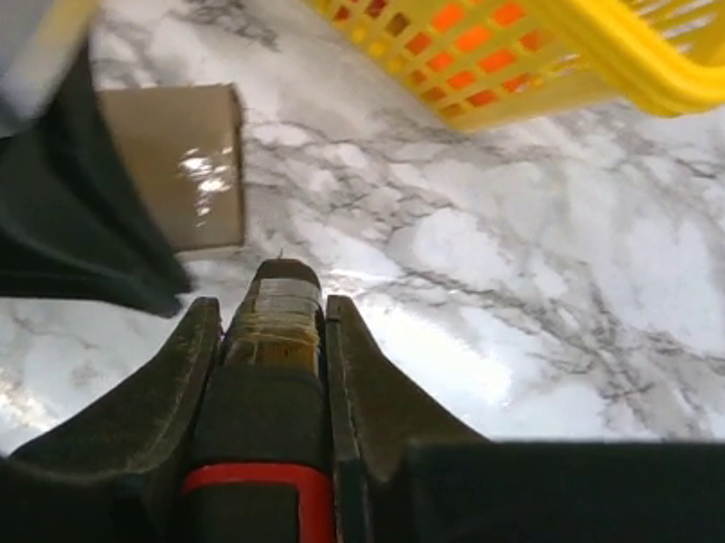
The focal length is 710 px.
Question: Give me the range from the camera to the point at <662, 53>.
Options: 0.15 m | 0.22 m
Answer: 0.22 m

Question: What is the true 3D distance from the point at <662, 53> to the point at <551, 252>?
Options: 0.54 m | 2.37 m | 1.13 m | 0.26 m
Answer: 0.26 m

Question: How much distance separates the camera from the point at <398, 394>?
Options: 0.10 m | 0.17 m
Answer: 0.10 m

Question: the depth at the point at <551, 252>?
Options: 0.81 m | 0.16 m | 0.48 m | 0.28 m
Answer: 0.48 m

Question: i need the depth for the point at <477, 169>
Options: 0.47 m | 1.50 m | 0.84 m | 0.26 m
Answer: 0.47 m

Question: What's the depth to the point at <108, 184>?
Options: 0.02 m | 0.10 m | 0.20 m | 0.05 m
Answer: 0.20 m

